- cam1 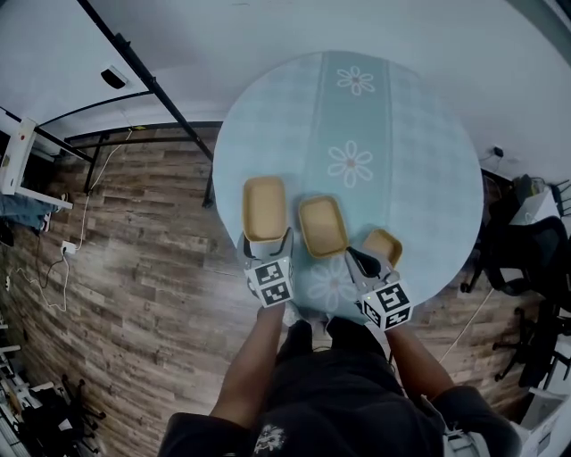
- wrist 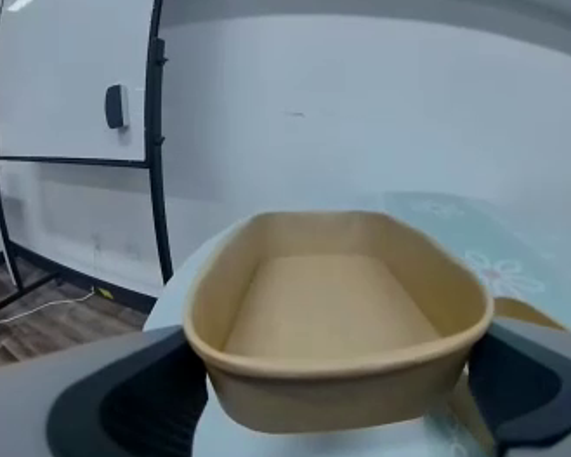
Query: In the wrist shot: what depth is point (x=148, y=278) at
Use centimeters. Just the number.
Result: 130.8
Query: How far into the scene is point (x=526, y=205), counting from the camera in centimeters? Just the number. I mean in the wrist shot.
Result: 69.8
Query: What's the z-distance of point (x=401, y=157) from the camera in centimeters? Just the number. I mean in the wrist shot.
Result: 78.8
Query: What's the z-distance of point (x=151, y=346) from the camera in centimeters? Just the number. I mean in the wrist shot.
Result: 6.9
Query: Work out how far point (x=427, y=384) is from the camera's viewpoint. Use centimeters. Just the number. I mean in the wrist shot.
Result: 6.2
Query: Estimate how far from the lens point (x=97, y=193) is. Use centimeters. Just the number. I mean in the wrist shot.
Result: 123.0
